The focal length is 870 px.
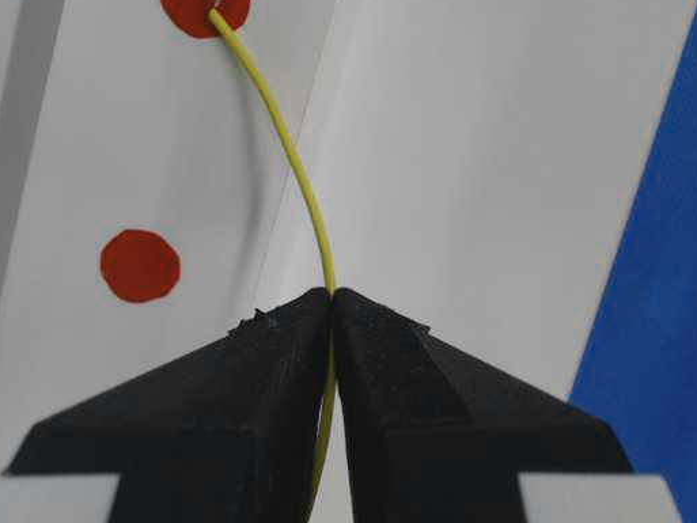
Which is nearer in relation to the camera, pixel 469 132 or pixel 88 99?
pixel 88 99

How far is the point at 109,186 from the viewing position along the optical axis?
0.595ft

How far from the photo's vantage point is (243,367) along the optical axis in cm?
10.0

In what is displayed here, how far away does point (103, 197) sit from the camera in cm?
18.2

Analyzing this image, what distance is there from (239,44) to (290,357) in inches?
3.37

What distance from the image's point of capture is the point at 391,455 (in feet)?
0.24

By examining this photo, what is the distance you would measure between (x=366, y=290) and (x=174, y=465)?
0.466 feet

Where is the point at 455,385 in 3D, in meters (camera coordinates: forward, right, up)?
(0.096, 0.012, -0.014)

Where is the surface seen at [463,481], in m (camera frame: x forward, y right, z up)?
(0.071, 0.009, -0.018)

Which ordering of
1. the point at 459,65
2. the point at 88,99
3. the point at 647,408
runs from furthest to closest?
the point at 647,408
the point at 459,65
the point at 88,99

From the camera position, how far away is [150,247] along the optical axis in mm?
185

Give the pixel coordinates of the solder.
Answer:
[296, 163]

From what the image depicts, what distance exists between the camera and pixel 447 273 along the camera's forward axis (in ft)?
0.70

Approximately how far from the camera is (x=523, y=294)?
0.22m

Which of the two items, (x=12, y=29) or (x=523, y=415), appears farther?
(x=12, y=29)

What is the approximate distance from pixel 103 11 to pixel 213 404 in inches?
4.59

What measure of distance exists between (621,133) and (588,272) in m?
0.04

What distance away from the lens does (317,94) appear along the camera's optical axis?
19.6 centimetres
